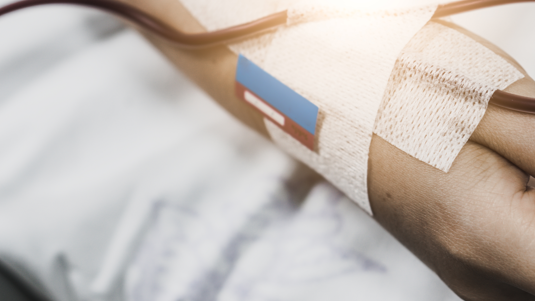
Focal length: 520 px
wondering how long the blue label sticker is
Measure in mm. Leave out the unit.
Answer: 37
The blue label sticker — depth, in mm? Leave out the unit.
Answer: 186
